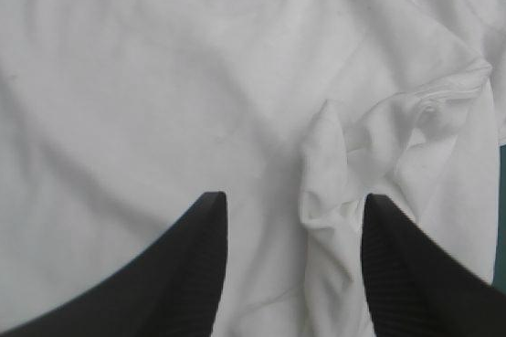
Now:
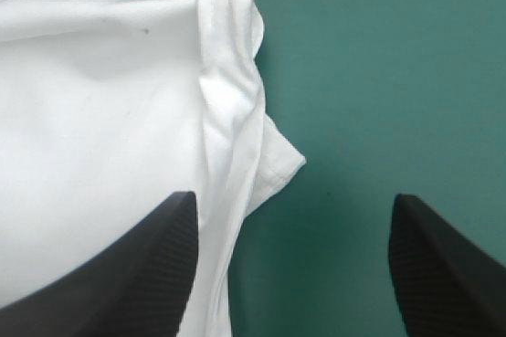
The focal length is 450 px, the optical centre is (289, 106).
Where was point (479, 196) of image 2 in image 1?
out of view
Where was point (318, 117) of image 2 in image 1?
out of view
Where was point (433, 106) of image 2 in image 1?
out of view
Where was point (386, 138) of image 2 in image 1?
out of view
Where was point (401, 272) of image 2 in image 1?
on the gripper
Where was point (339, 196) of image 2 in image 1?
out of view
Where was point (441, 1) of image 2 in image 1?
out of view
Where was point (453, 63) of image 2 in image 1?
out of view
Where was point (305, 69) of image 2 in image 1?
out of view
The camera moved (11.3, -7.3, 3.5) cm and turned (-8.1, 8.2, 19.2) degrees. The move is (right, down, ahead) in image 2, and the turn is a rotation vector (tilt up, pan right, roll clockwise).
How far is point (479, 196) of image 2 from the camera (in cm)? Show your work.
Match in image 1: out of view, so can't triangulate
Depth ≈ 23.5 cm
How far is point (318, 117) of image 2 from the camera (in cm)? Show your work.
Match in image 1: out of view, so can't triangulate
Depth ≈ 24.1 cm
